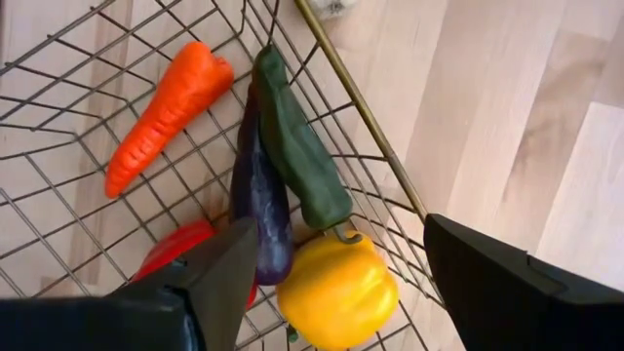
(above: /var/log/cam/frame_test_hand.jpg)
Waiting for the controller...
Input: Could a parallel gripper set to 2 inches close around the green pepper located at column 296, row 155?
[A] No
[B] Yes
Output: [B] Yes
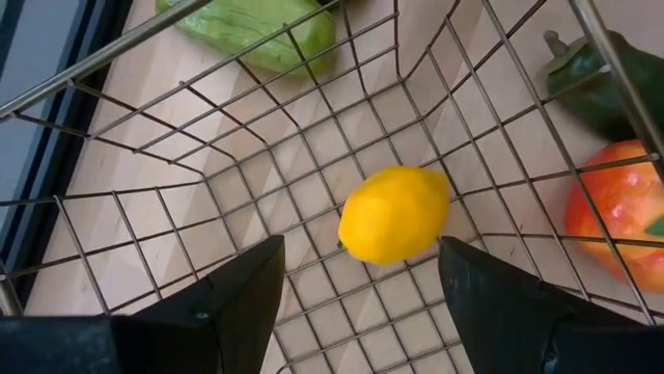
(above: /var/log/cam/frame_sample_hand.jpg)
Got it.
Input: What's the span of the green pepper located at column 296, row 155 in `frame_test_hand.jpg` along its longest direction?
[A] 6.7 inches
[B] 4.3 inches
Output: [B] 4.3 inches
